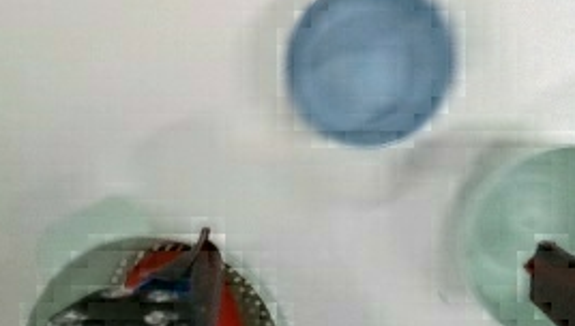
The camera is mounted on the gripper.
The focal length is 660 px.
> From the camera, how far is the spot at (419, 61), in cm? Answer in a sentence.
The depth of the spot at (419, 61) is 46.7 cm.
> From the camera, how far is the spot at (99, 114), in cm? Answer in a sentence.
The depth of the spot at (99, 114) is 43.8 cm.
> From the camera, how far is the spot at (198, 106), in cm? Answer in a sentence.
The depth of the spot at (198, 106) is 44.8 cm.
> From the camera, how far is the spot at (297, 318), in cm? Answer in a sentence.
The depth of the spot at (297, 318) is 46.9 cm.
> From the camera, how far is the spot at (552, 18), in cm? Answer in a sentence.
The depth of the spot at (552, 18) is 47.9 cm.
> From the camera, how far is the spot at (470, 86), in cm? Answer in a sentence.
The depth of the spot at (470, 86) is 47.4 cm.
